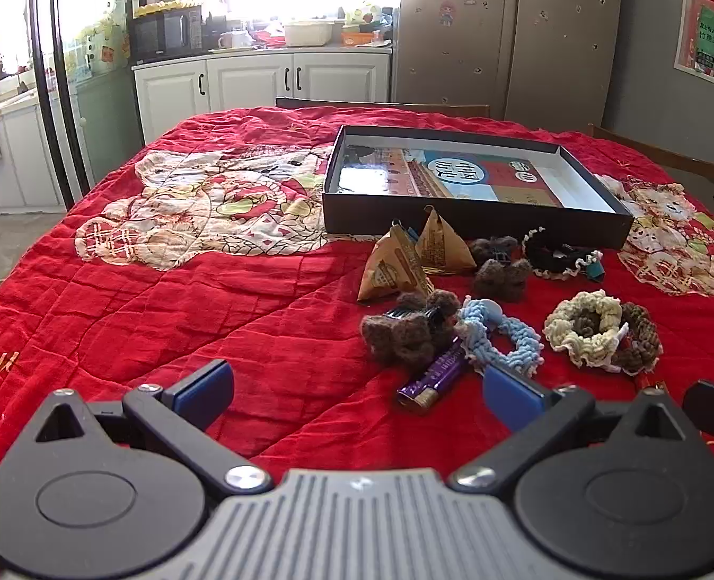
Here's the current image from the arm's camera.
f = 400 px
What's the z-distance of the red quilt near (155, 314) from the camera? Approximately 10.8 in
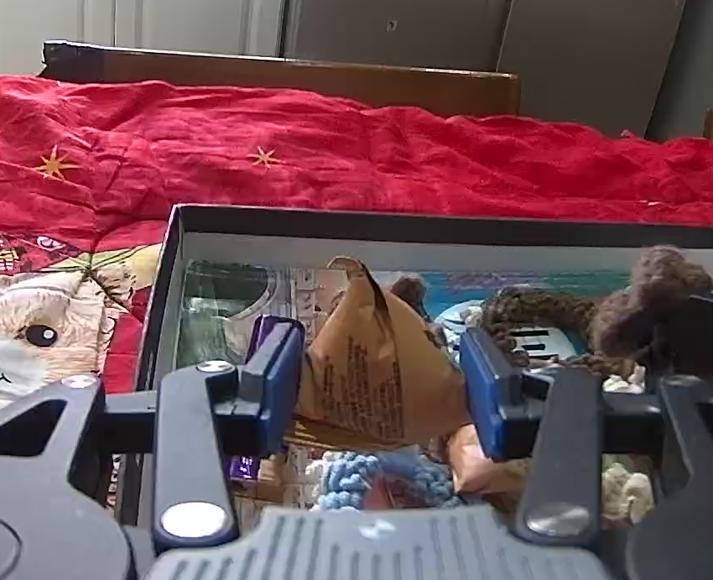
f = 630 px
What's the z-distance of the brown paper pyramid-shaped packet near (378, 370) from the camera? Approximately 5.4 in
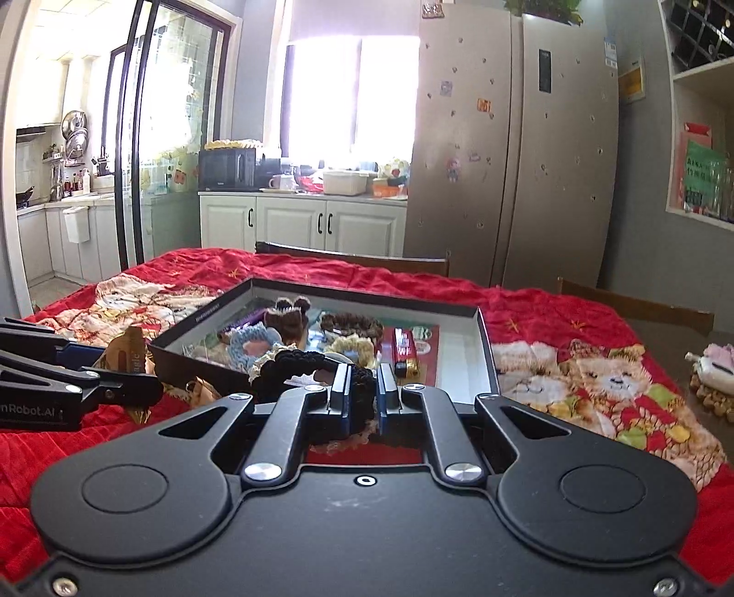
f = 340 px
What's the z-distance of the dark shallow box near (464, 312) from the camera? Approximately 16.7 in
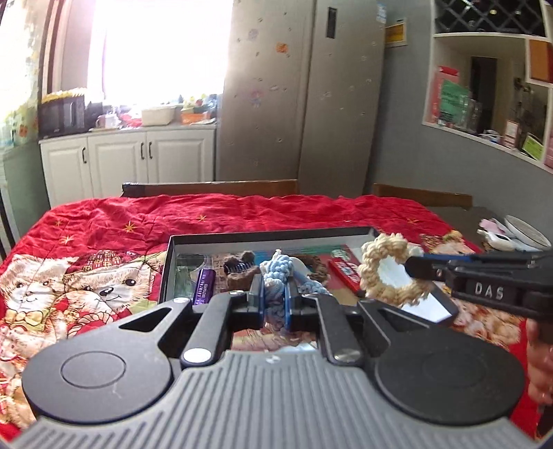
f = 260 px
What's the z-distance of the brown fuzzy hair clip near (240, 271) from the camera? Approximately 11.4 in
